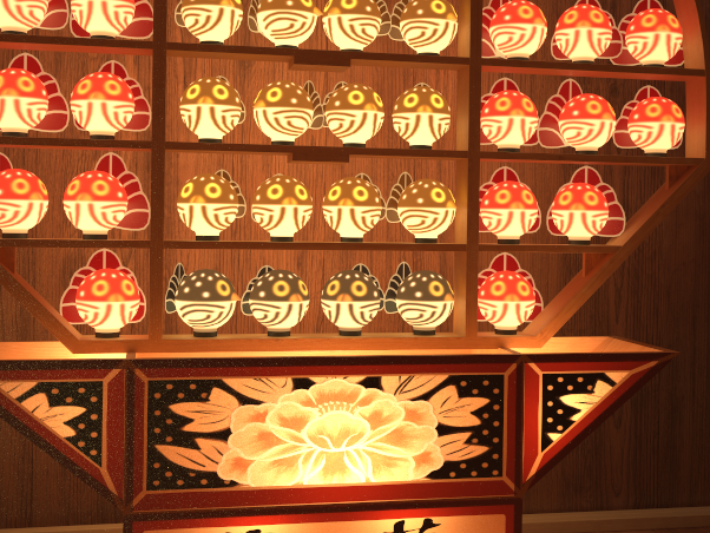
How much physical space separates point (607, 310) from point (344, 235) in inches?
44.4

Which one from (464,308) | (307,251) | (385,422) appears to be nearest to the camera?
(385,422)

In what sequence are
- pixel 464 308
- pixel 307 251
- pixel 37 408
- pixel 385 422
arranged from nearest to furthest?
1. pixel 37 408
2. pixel 385 422
3. pixel 464 308
4. pixel 307 251

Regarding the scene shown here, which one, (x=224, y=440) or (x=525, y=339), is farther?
(x=525, y=339)

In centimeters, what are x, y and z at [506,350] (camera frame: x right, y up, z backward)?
(35, -20, -242)

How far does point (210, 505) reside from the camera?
2.24 meters

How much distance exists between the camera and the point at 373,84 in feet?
9.94

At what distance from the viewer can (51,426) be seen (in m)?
2.17

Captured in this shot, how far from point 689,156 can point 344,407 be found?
111 centimetres

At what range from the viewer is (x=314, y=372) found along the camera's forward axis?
2.27 meters

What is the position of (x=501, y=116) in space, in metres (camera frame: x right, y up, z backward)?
(0.35, 0.36, -2.45)

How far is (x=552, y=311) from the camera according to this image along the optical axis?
2542mm

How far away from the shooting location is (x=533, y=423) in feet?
7.79

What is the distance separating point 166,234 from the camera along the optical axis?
2.94 metres

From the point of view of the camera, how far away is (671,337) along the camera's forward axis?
3247 mm

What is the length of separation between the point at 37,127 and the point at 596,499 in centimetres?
198

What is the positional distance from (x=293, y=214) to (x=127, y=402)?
548mm

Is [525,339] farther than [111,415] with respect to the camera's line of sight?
Yes

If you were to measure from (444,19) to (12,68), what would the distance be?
0.97 metres

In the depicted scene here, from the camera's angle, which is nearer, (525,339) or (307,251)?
(525,339)

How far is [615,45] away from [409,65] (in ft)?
1.79

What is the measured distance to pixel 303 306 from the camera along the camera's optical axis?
7.87 ft

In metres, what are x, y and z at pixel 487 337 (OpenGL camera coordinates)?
(0.31, -0.17, -2.47)
